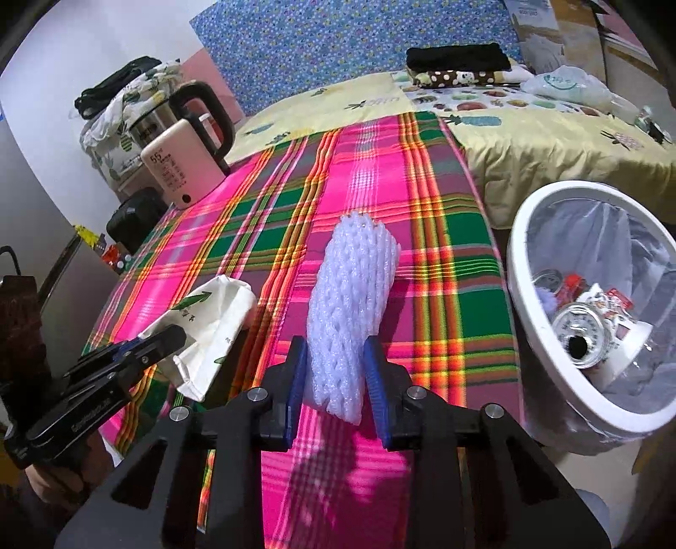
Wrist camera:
**Question:** How far do you reckon pixel <117, 330> is from pixel <423, 307> (mm)? Leave out the unit.
**Answer:** 397

**Question:** What is the distance between the camera and pixel <423, 307> (mm)? Leave out the unit.
**Answer:** 163

**Question:** From where the camera stands, is pixel <517, 99> or pixel <349, 269> closer?
**Answer:** pixel <349, 269>

**Question:** i need the depth for pixel <199, 87>
(Unit: mm) Leave out the unit.
**Answer:** 322

**Question:** Roughly how far is pixel <349, 269> from pixel <517, 99> in the actual scene (mm)? Leave out the unit.
**Answer:** 885

